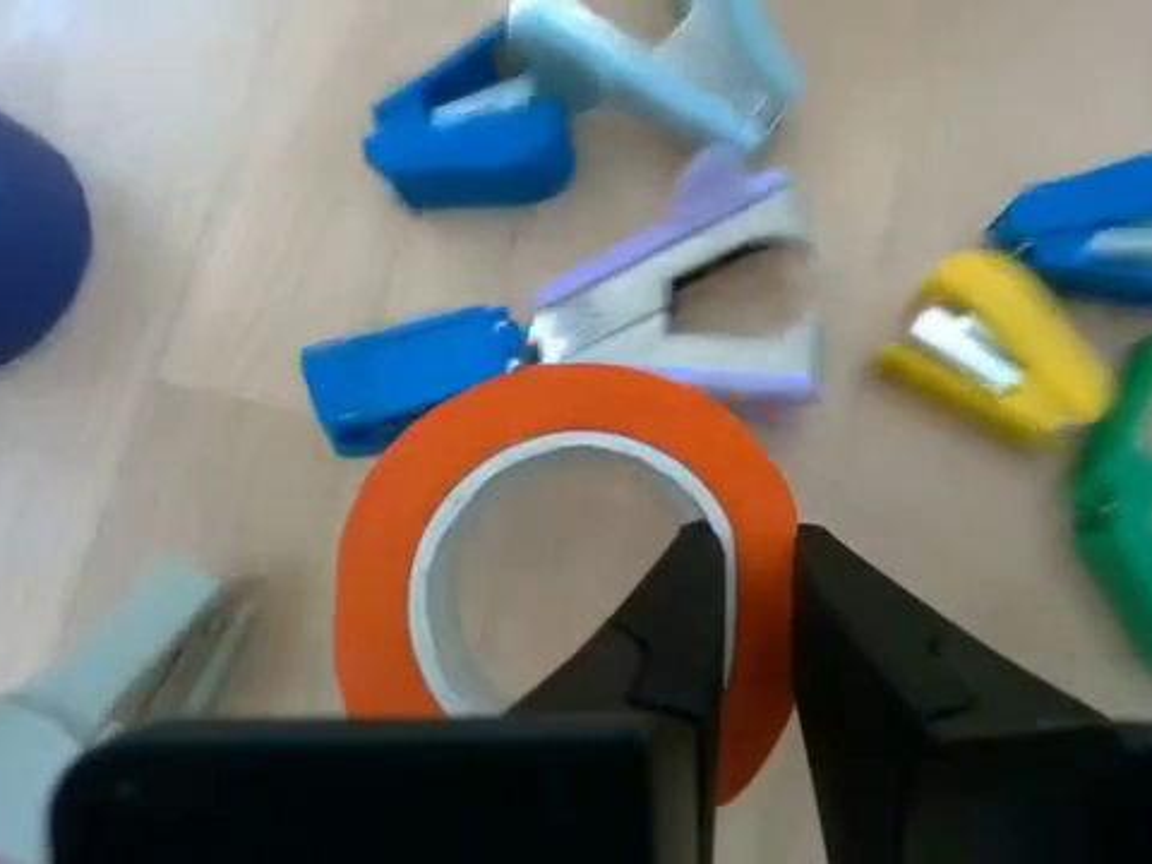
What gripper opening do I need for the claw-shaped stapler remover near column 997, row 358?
2.6 cm.
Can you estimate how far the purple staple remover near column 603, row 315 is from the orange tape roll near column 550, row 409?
4.8 cm.
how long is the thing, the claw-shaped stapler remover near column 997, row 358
3.8 cm.
